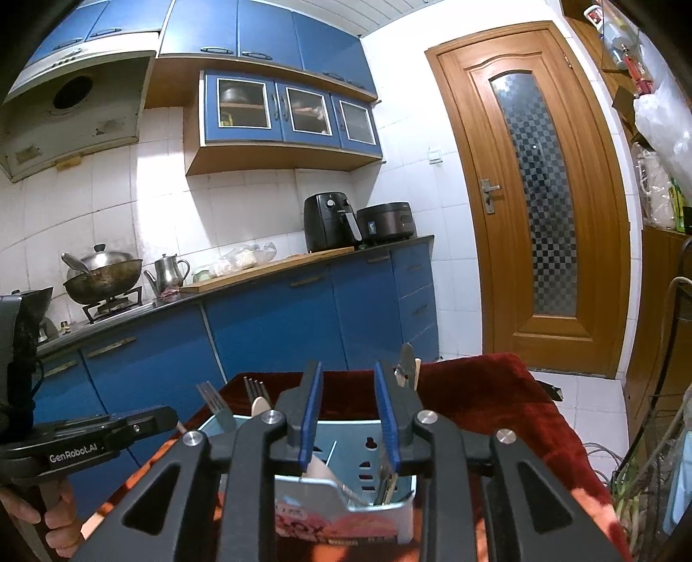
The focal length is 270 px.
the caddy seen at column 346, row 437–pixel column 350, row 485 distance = 2.7 inches
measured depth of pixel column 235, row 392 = 18.7 inches
